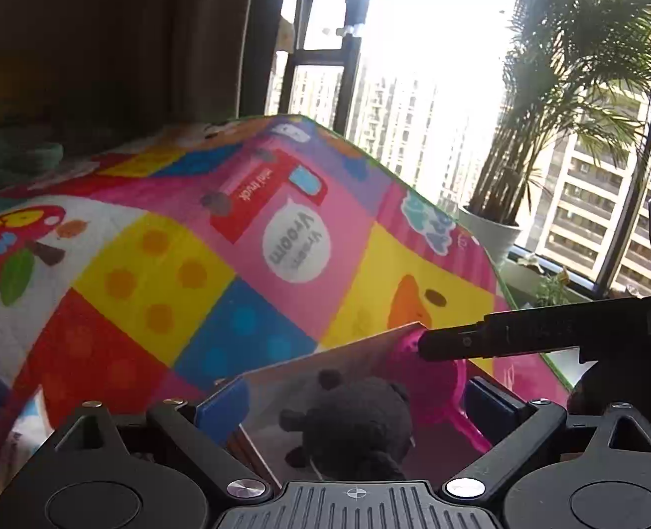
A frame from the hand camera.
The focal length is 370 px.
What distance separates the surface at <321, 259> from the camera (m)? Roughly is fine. Roughly 0.37 m.
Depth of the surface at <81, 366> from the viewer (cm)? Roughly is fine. Roughly 23 cm from the viewpoint.
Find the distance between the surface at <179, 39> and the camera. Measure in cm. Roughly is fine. About 53 cm from the camera.
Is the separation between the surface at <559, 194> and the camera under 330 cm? Yes
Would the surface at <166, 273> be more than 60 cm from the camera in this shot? No
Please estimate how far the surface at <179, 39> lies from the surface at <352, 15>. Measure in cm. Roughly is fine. It comes to 224 cm.
